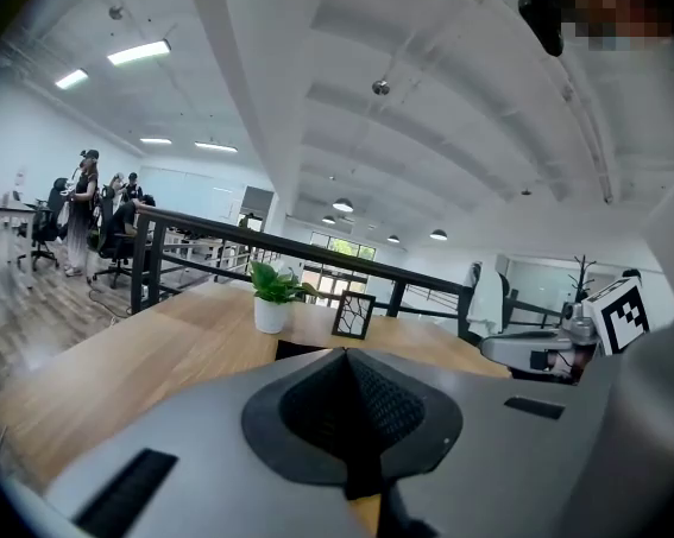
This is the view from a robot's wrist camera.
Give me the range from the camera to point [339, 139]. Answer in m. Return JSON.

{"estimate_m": 3.43}

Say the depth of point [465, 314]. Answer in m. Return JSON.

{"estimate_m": 0.80}

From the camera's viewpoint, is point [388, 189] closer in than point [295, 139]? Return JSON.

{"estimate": false}

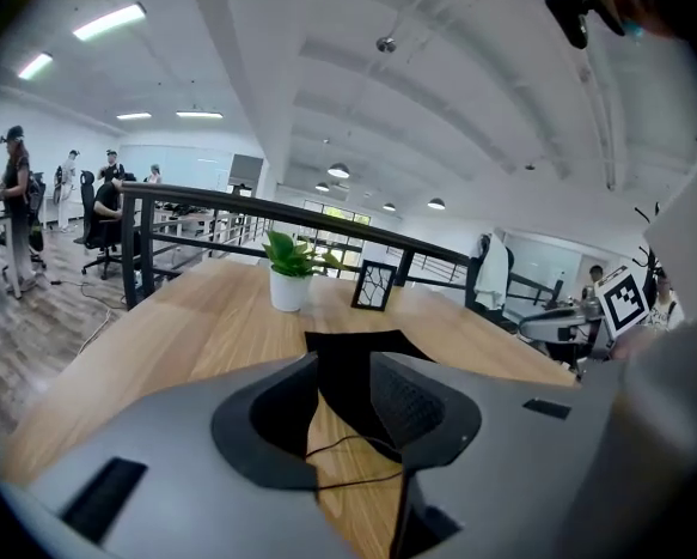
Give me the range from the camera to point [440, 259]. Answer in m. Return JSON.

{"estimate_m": 1.08}

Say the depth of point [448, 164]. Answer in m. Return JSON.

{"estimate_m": 3.92}

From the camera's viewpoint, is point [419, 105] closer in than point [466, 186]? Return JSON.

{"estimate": true}

